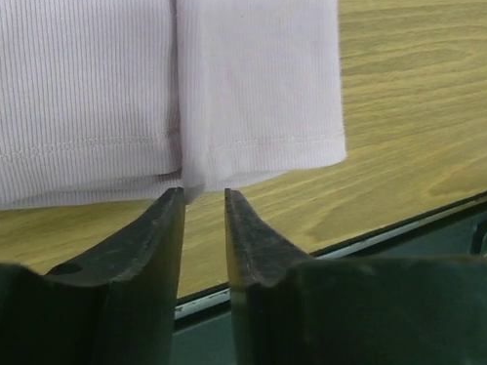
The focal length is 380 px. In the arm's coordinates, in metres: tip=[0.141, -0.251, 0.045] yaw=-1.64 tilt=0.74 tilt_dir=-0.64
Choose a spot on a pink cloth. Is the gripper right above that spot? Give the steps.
Pink cloth: at (95, 58)
Where the gripper would land: (185, 182)
Offset right in the image ≈ -0.032 m
Offset up in the image ≈ 0.053 m
Image right, in the arm's axes = (cos(yaw), sin(yaw)) = (cos(-1.64), sin(-1.64)) = (-0.069, -0.998)
Image up, in the arm's axes = (-sin(yaw), cos(yaw)) = (0.998, -0.069)
Move = offset right * image right + offset up * image up = -0.032 * (-0.069, -0.998) + 0.053 * (0.998, -0.069) = (0.055, 0.028) m
Target = tip + move = (0.141, -0.251) + (0.055, 0.028) = (0.196, -0.223) m
Length of the move = sqrt(0.055^2 + 0.028^2) = 0.062 m
Lined up (within 0.02 m)? 0.062 >= 0.02, so no
